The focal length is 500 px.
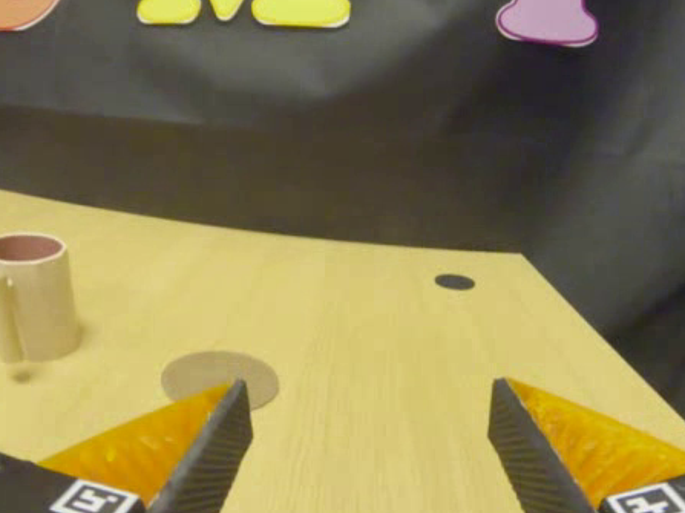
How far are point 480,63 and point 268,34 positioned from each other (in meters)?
0.32

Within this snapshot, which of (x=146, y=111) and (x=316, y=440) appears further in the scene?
(x=146, y=111)

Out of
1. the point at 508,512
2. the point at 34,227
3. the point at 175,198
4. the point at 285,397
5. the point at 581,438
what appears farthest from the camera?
the point at 175,198

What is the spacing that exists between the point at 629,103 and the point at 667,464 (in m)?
0.67

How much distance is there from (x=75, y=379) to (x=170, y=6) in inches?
25.94

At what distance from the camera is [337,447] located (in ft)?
0.99

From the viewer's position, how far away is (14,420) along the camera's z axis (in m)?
0.27

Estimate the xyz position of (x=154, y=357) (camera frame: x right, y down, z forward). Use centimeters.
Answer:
(-15.7, 10.2, 38.6)

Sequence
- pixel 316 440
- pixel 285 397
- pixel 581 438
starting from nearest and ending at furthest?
1. pixel 581 438
2. pixel 316 440
3. pixel 285 397

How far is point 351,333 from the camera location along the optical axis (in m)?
0.47

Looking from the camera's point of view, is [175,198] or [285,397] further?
[175,198]

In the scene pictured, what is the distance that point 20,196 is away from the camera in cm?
79.9

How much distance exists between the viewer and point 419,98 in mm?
645

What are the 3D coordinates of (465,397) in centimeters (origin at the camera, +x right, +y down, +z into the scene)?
(9.2, 12.8, 36.3)

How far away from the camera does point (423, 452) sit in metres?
0.30

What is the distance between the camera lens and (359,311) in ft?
1.69

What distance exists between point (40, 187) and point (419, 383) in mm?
786

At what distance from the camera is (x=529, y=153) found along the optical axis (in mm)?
651

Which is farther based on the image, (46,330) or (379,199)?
(379,199)

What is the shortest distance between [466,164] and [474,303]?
250 mm

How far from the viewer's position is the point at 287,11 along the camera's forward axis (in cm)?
63.9

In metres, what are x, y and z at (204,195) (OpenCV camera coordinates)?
(-0.220, -0.104, 0.755)

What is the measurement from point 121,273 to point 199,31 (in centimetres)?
43.7
